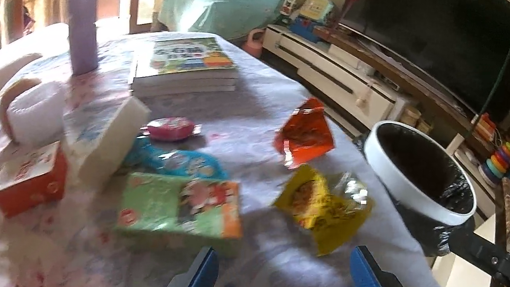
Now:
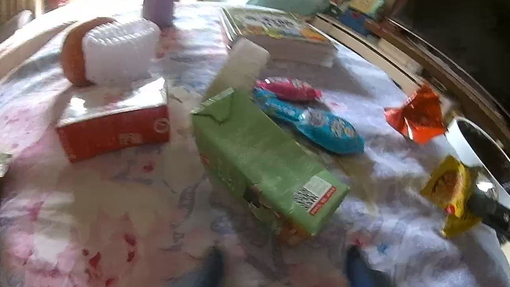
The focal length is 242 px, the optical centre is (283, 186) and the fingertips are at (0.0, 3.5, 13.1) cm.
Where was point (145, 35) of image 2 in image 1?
[50, 101]
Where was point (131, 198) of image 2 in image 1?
[41, 245]
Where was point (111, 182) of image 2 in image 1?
[31, 232]
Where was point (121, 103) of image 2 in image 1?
[29, 170]
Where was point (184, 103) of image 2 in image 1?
[79, 160]
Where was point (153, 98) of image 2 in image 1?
[46, 166]
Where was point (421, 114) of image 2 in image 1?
[305, 132]
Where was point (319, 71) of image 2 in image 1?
[217, 98]
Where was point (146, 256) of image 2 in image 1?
out of view
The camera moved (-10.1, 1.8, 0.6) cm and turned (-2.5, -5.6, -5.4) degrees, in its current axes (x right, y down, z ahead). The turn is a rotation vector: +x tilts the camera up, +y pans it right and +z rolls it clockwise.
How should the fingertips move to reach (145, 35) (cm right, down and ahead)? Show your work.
Match in image 1: (50, 101)
Lens distortion: too large to triangulate
Depth by eye ≈ 17.0 cm
Right of the camera ≈ -13.4 cm
Down from the camera ≈ -14.7 cm
Offset = (right, down, depth) − fingertips = (-13.4, -14.7, 17.0) − (0.0, 3.5, 13.1) = (-13.4, -18.2, 3.9) cm
If I closed now, would that point be between the fingertips? no
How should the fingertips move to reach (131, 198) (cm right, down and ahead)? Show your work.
Match in image 1: (41, 245)
Lens distortion: too large to triangulate
Depth by eye ≈ 13.7 cm
Right of the camera ≈ -10.1 cm
Down from the camera ≈ 0.8 cm
Offset = (right, down, depth) − fingertips = (-10.1, 0.8, 13.7) − (0.0, 3.5, 13.1) = (-10.1, -2.7, 0.6) cm
If I closed now, would that point be between the fingertips? no
